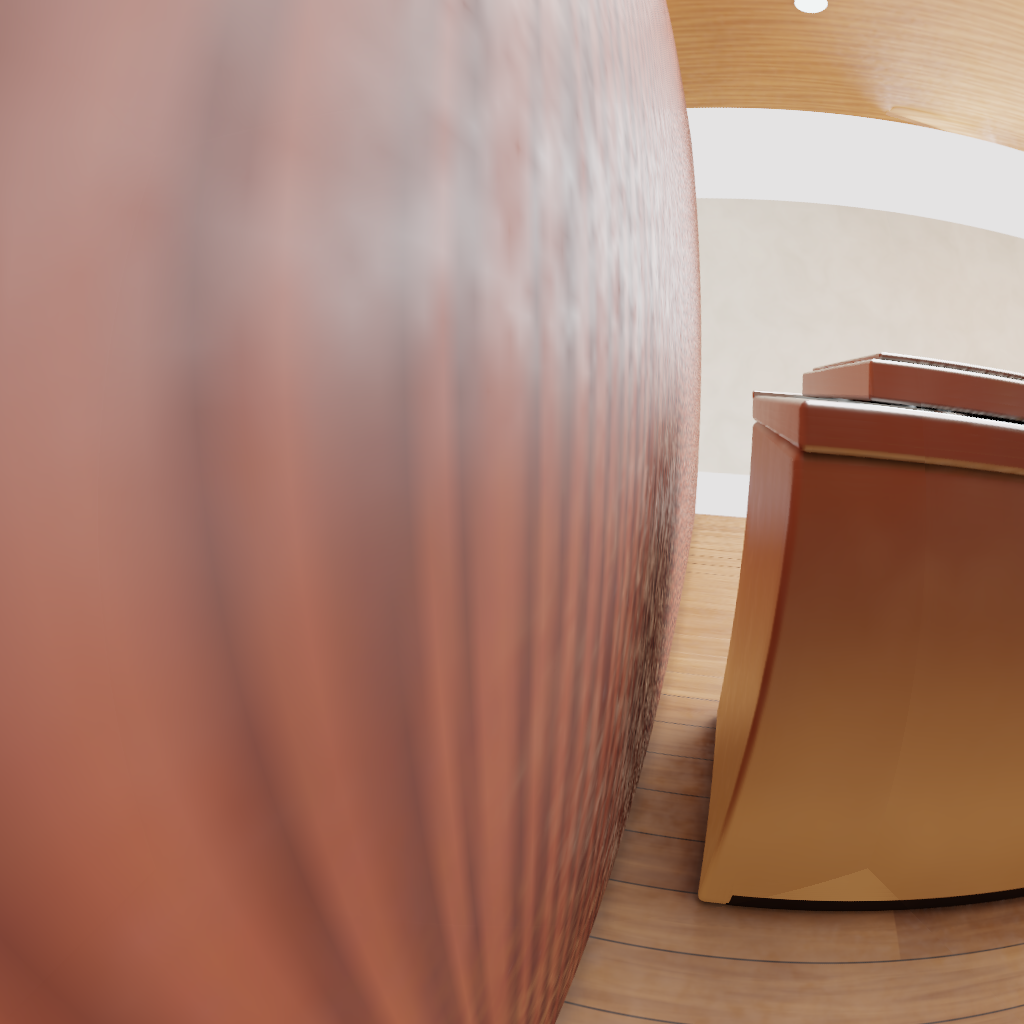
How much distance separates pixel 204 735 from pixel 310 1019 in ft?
0.306

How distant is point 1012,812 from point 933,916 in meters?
0.265

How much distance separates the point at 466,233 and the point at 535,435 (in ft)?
0.285

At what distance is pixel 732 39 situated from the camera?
198.5cm

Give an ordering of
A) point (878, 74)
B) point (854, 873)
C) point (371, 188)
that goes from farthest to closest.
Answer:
point (878, 74), point (854, 873), point (371, 188)

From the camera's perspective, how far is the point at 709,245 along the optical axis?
4.875 m

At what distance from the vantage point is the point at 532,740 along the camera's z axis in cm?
23.5

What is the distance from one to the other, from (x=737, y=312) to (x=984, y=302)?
3020 mm

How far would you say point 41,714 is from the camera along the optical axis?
4.2cm

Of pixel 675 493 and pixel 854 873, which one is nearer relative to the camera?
pixel 854 873

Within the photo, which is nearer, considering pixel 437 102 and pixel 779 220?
pixel 437 102

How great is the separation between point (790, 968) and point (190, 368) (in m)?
1.039

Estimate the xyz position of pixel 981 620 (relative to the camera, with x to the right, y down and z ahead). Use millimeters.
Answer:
(608, 140, 481)

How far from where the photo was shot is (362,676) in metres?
0.108

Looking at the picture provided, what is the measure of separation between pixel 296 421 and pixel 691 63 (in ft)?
12.370

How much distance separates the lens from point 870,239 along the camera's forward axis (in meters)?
4.177

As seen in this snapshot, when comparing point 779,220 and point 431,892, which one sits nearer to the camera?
point 431,892

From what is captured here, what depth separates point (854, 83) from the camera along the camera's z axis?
2074 millimetres

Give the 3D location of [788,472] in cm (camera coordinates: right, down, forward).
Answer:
(34.0, -4.9, 58.6)

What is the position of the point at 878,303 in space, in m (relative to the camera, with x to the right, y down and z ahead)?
(3.869, -2.201, 4.325)

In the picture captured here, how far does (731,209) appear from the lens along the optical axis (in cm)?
468.0

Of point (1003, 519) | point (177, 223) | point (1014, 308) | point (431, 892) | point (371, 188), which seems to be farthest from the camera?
point (1014, 308)

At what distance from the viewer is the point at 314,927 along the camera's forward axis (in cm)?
8.8
